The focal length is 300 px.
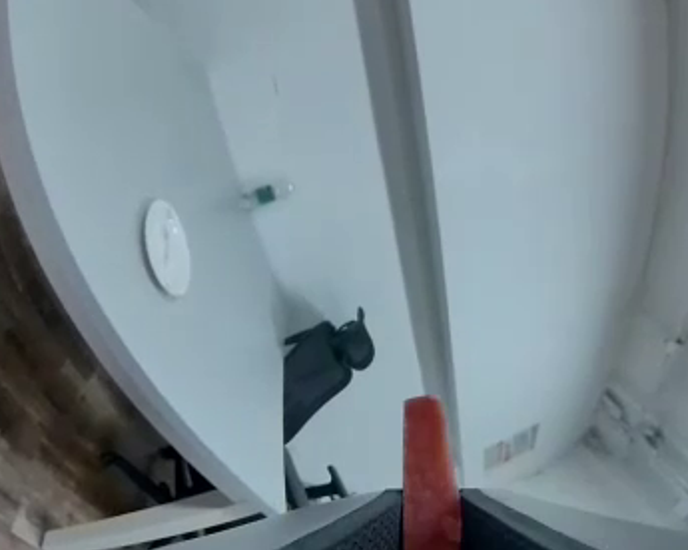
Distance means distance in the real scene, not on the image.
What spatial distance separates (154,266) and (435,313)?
4.342 ft

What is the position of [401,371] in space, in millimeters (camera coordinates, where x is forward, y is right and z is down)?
(1613, 314, 541)

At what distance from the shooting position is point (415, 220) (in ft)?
4.421

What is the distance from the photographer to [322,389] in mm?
1267

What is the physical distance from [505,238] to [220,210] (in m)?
1.146

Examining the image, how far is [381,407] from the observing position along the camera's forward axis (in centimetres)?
167.9

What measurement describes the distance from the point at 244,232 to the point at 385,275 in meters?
0.654

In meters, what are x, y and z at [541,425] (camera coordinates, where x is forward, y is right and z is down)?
(1.838, 1.546, 1.170)

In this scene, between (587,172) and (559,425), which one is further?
(559,425)

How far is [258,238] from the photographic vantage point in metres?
1.253

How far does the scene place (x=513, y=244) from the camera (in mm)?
1289

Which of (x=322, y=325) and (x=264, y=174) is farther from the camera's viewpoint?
(x=264, y=174)

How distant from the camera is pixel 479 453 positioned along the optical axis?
1.804m

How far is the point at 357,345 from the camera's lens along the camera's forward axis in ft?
3.955

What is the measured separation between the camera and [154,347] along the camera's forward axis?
0.370 m

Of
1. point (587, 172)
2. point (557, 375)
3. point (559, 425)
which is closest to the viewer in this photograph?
point (587, 172)

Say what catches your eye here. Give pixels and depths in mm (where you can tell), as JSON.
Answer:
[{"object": "plate", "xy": [168, 248], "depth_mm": 490}, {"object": "meat", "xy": [427, 503]}]

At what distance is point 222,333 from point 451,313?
1.077 metres
